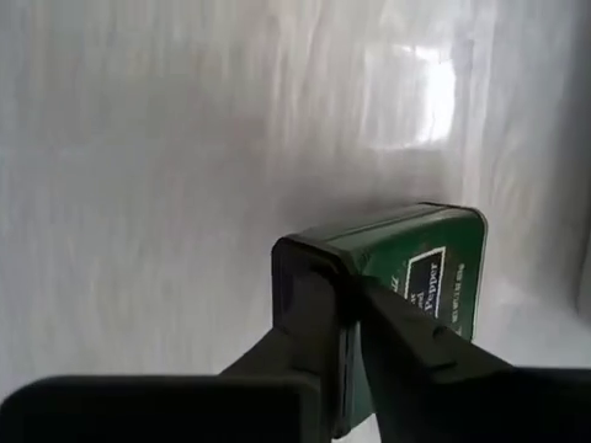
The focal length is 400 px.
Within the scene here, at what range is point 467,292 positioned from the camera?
14.7 cm

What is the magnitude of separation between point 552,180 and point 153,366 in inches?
8.14

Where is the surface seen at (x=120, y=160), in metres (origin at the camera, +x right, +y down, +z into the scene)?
(-0.077, -0.027, 0.177)

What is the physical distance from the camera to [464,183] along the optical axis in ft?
0.56

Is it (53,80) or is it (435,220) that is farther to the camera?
(53,80)

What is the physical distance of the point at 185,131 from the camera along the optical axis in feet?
0.56

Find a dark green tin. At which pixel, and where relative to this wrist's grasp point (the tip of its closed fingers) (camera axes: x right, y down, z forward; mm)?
(426,289), offset (30, 3, 20)

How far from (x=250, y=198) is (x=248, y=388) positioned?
0.15 m

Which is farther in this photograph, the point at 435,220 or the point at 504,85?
the point at 504,85

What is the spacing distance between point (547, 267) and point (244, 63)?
162mm

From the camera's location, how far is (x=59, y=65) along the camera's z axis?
0.551ft

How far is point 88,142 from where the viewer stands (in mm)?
175

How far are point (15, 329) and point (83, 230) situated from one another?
66mm

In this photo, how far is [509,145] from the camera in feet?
0.55

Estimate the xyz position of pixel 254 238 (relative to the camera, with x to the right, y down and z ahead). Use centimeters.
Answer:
(-1.9, 0.8, 18.3)

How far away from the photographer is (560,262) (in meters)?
0.18

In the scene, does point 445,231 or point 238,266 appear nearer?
point 445,231

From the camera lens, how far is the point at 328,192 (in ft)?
0.58
